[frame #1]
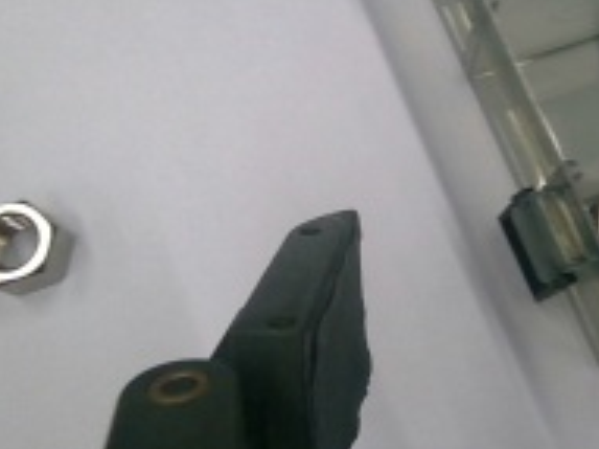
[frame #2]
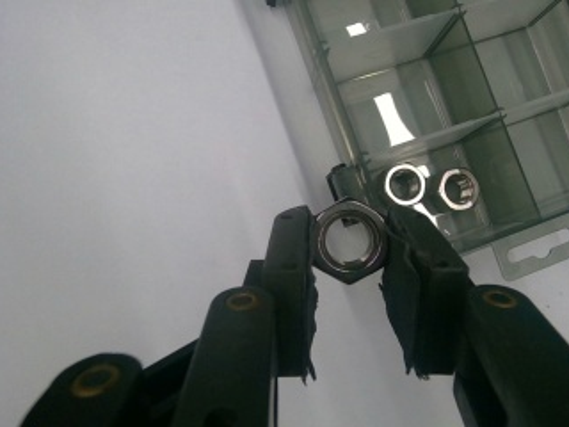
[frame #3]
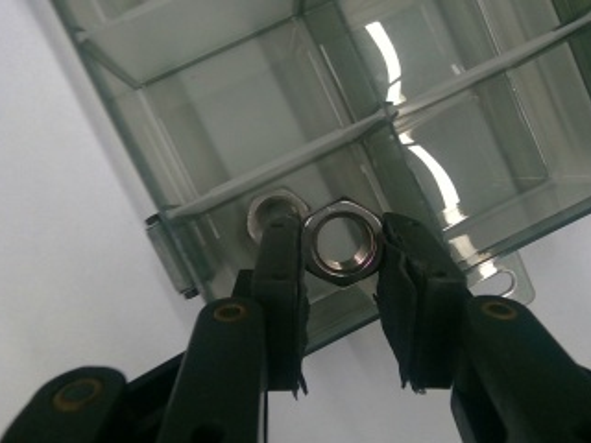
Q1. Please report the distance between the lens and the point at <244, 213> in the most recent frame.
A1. The depth is 0.143 m.

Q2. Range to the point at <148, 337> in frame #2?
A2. Depth: 0.183 m.

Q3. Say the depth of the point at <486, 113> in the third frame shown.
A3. The point at <486, 113> in the third frame shown sits about 0.146 m away.

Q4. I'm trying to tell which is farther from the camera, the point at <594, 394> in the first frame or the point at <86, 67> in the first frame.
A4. The point at <86, 67> in the first frame is the farther one.

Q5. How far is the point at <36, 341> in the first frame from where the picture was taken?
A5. Looks like 0.193 m.

